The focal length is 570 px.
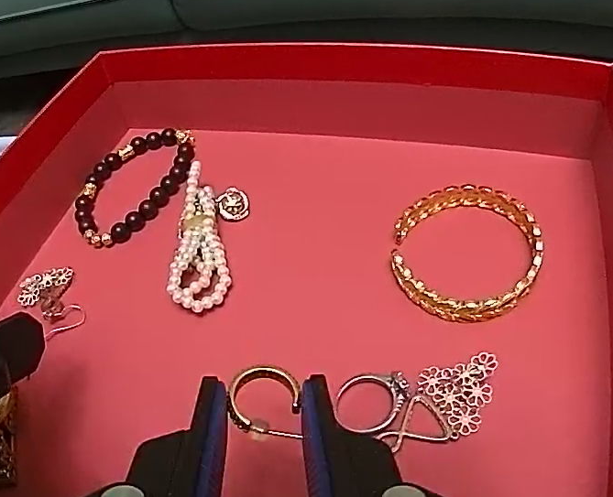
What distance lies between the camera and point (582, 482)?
0.138 metres

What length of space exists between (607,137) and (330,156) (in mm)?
119

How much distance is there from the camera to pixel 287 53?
0.757ft

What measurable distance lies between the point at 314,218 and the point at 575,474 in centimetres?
13.6

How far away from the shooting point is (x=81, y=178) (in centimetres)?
25.4

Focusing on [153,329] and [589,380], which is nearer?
[589,380]

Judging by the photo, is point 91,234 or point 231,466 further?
point 91,234

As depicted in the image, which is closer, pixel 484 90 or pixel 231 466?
pixel 231 466

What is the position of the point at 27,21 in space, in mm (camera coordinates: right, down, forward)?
(-445, -369, 777)

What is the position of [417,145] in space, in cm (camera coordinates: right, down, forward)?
(4.9, -4.5, 24.3)

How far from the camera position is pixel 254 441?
16.4 cm

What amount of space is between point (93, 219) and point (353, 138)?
0.400 ft

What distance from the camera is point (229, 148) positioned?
0.261 m

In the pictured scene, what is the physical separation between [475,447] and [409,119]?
142mm

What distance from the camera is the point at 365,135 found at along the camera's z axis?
249 mm

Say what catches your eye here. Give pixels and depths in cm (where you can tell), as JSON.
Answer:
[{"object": "gold ring", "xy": [263, 387]}, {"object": "flower earring", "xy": [457, 392], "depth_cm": 16.4}, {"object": "pearl bracelet", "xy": [201, 259]}, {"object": "gold bangle", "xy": [465, 255]}, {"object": "dark bead bracelet", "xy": [134, 189]}, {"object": "silver ring", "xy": [372, 399]}]

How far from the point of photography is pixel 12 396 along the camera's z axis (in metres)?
0.176

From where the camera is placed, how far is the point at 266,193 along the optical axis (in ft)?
0.779
